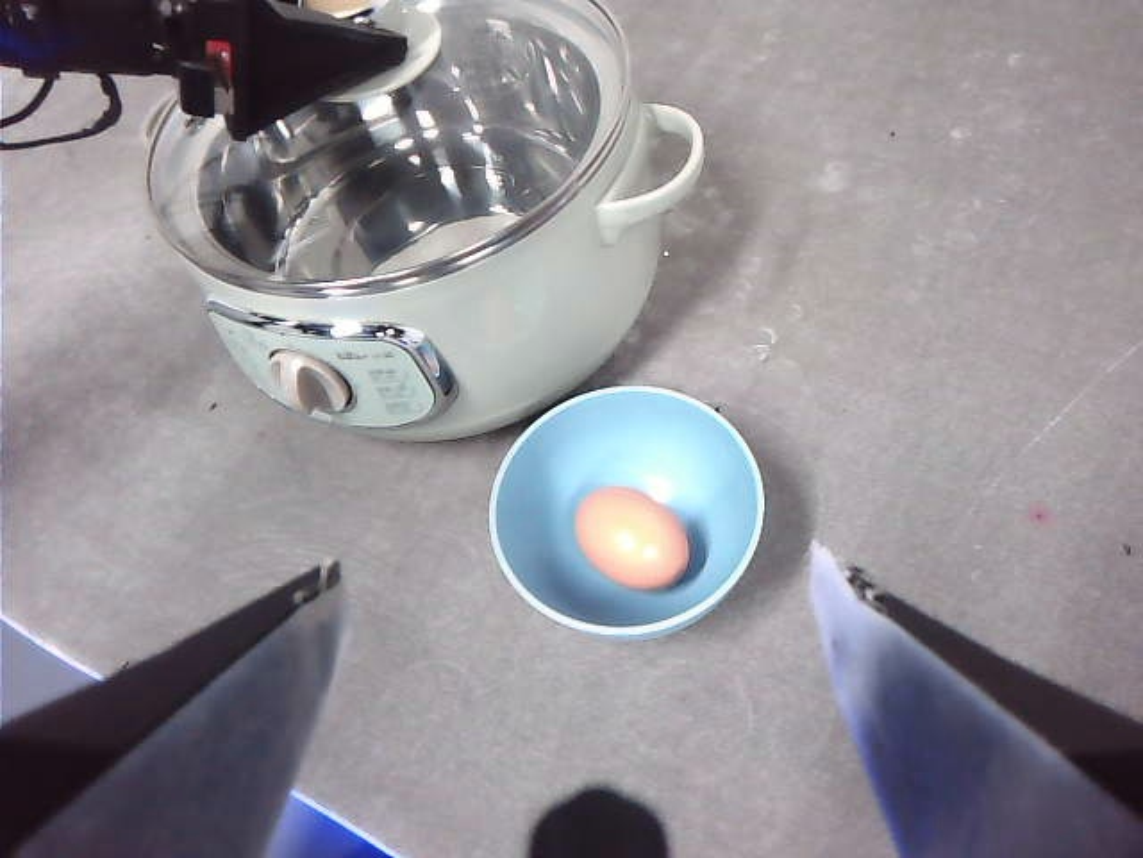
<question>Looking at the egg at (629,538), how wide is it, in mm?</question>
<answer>roughly 41mm</answer>
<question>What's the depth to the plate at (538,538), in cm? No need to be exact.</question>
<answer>38cm from the camera.</answer>
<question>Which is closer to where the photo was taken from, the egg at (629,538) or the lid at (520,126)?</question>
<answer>The egg is closest.</answer>
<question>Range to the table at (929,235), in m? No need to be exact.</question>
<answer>Approximately 0.48m.</answer>
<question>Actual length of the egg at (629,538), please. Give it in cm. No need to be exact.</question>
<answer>6cm end to end.</answer>
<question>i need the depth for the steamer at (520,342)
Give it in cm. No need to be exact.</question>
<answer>Estimated at 37cm.</answer>
